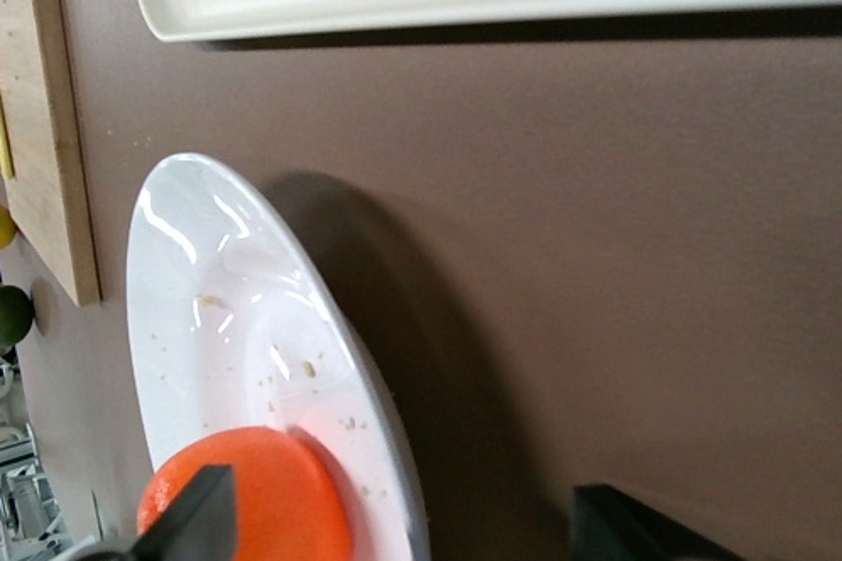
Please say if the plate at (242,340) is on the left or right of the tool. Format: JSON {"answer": "left"}
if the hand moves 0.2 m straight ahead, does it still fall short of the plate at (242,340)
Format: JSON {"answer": false}
